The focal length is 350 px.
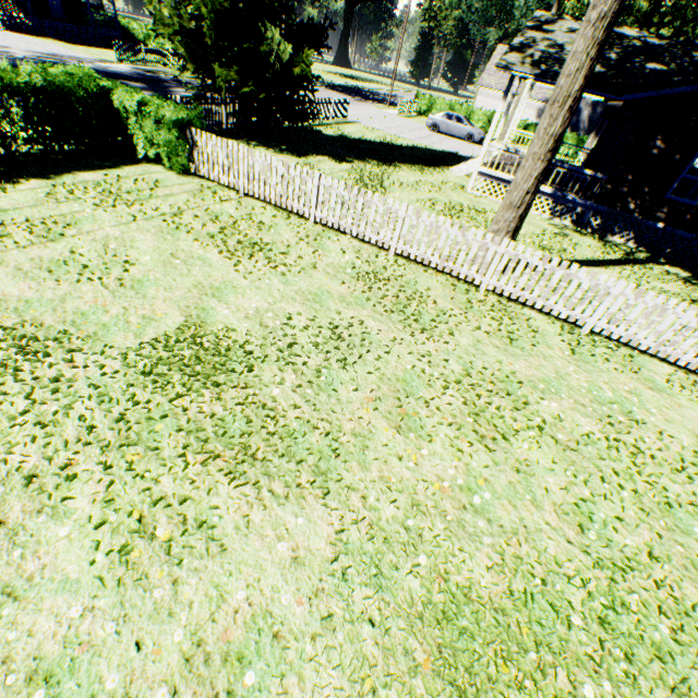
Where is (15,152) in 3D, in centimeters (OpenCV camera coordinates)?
(-873, -516, 915)

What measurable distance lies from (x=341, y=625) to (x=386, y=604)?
457 mm

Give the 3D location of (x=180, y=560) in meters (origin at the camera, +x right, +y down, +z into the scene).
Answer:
(-1.60, 2.01, 3.32)

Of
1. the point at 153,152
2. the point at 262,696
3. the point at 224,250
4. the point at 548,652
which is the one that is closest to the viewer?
the point at 262,696

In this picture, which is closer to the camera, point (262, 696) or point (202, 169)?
point (262, 696)

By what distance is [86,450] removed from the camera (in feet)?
13.1

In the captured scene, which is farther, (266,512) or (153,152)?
(153,152)

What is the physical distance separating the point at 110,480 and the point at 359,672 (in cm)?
305

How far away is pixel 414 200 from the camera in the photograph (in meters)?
13.7

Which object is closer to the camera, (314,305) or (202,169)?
(314,305)

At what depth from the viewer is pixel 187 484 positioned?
3902 mm

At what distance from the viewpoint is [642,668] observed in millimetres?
3355

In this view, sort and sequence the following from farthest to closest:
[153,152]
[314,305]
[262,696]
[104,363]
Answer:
[153,152]
[314,305]
[104,363]
[262,696]

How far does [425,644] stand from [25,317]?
682 cm

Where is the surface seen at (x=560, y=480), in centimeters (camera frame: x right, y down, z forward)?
(295, 184, 489)

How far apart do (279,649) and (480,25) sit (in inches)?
3769

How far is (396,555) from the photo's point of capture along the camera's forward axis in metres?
3.73

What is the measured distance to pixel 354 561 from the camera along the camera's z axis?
3617 mm

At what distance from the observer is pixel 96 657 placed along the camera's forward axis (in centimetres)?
277

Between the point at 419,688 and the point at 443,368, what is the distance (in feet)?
14.1

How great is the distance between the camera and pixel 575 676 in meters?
3.24

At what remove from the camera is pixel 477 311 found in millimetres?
8023

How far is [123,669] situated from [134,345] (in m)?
3.93
